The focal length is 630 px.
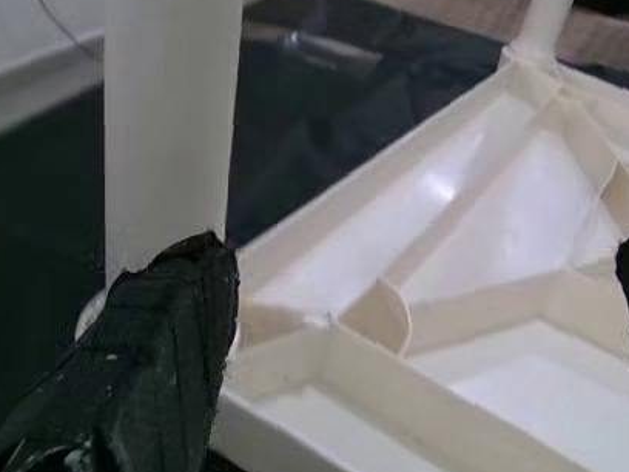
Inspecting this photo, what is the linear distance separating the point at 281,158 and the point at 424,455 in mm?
202

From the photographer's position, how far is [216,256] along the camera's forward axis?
9.8 centimetres

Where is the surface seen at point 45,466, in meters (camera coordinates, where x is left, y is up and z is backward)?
(0.024, -0.021, -0.061)

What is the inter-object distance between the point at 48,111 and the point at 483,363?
0.921 feet

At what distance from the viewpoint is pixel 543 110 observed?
1.373ft

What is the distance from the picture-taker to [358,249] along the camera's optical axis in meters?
0.25

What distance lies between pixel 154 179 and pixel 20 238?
0.16m

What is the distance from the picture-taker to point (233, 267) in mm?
107

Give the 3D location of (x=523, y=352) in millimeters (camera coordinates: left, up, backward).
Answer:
(-77, -43, -226)

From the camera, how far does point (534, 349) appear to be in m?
0.23

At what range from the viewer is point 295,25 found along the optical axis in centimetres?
56.1

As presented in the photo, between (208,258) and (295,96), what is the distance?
14.07 inches

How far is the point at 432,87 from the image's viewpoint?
1.627 ft

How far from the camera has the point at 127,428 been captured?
0.07 meters

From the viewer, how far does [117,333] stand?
74mm

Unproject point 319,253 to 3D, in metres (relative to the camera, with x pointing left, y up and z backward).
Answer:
(-0.003, -0.007, -0.247)
